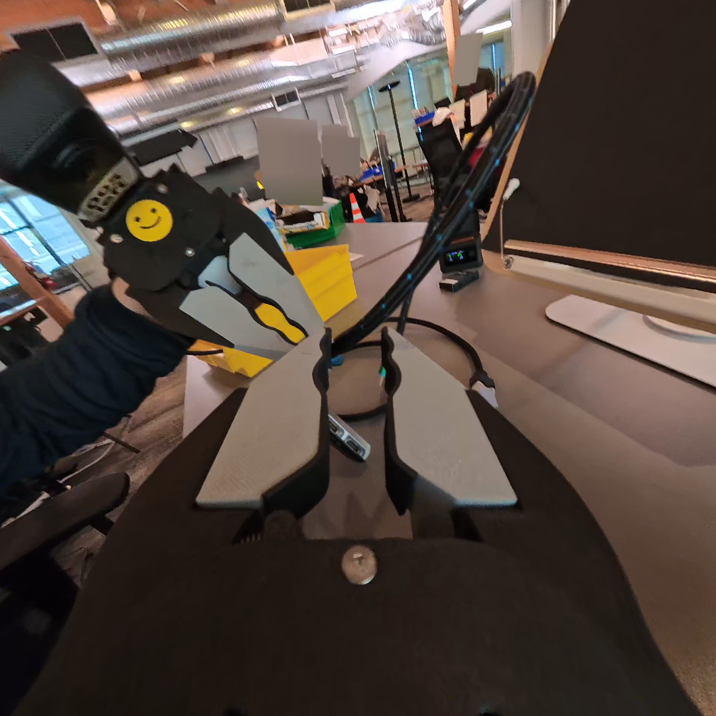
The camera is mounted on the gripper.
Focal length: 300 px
The point at (74, 353) has a depth from the camera of 273 millimeters.
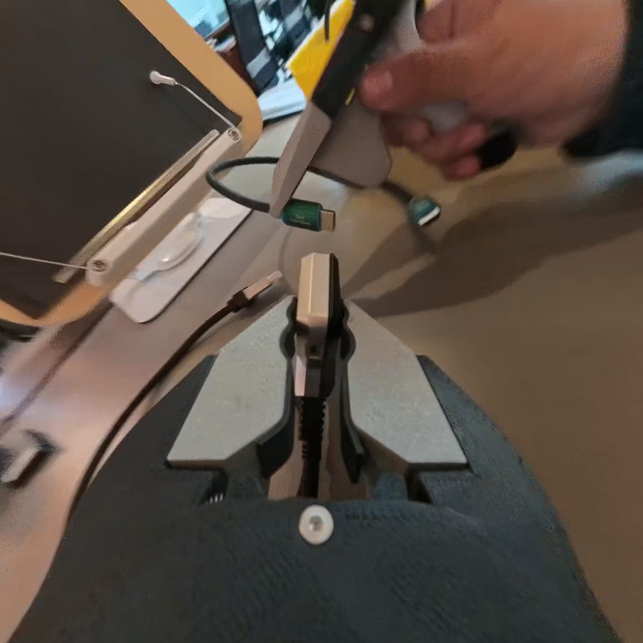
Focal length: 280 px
The point at (63, 216) has a depth from the camera of 248 millimeters.
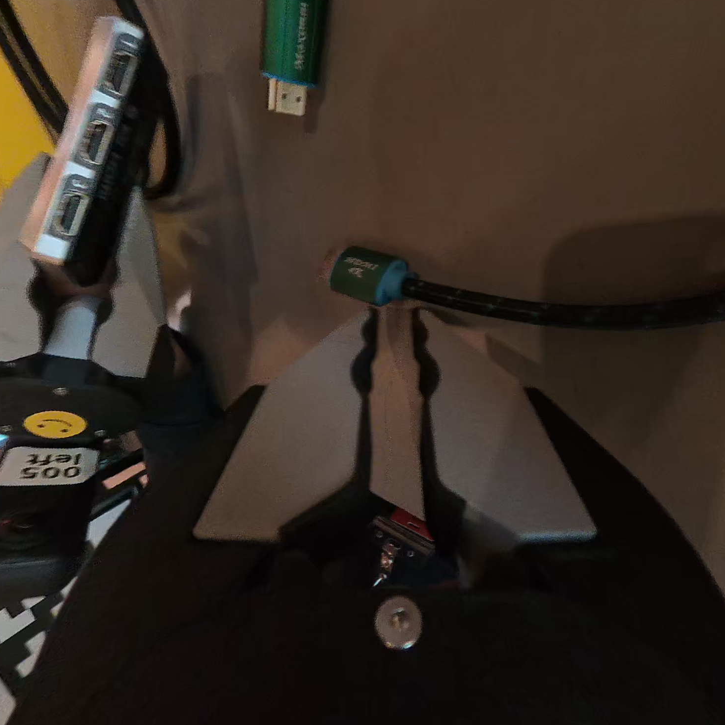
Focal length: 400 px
The point at (496, 25) has a depth from the camera of 94 millimeters.
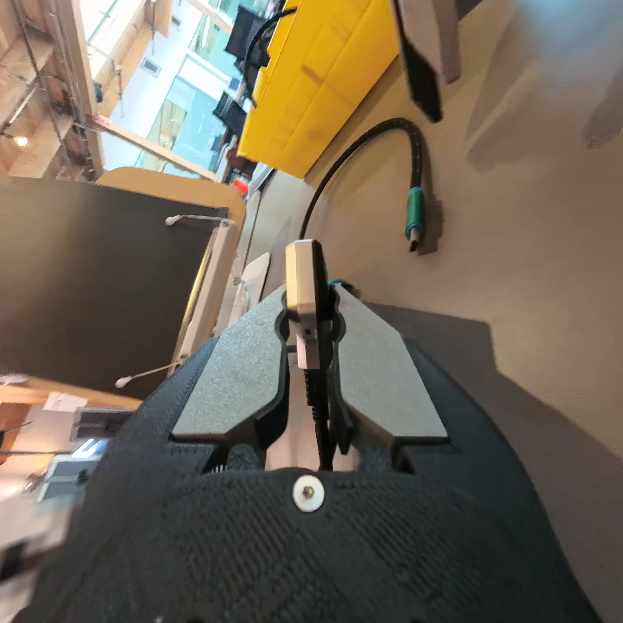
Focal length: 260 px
The point at (591, 22) has a depth from the camera of 122 millimeters.
